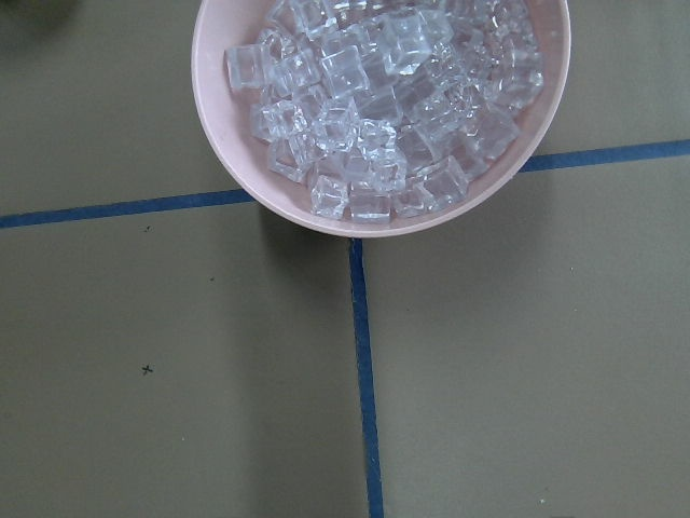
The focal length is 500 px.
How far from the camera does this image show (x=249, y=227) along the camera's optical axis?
0.37m

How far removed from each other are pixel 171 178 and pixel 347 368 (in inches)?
7.76

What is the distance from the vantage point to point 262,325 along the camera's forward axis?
0.37 metres

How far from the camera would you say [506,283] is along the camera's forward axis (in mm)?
346

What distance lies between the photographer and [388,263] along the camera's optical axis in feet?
1.17

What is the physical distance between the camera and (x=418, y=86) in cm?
29.6

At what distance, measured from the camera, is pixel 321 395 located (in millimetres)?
361

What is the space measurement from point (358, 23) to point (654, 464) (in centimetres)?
34.4

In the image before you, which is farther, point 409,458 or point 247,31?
point 409,458

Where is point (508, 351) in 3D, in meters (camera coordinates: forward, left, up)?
(0.344, -0.112, -0.065)

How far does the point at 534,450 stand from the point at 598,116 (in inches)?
9.18

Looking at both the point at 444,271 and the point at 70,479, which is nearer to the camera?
the point at 444,271

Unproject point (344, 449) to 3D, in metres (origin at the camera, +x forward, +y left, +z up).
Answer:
(0.358, 0.001, -0.138)

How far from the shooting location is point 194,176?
382 millimetres

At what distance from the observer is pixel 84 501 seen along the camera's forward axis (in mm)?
384

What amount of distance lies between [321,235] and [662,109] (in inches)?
9.79

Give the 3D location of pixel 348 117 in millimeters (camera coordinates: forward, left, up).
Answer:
(300, -1, 84)

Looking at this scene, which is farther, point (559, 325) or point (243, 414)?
point (243, 414)

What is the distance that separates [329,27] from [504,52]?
0.11 meters

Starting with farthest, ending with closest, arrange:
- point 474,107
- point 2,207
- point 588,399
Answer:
point 2,207
point 588,399
point 474,107

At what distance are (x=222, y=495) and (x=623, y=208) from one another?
1.151 ft

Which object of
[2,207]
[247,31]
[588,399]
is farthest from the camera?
[2,207]

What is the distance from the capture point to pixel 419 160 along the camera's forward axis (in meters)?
0.30
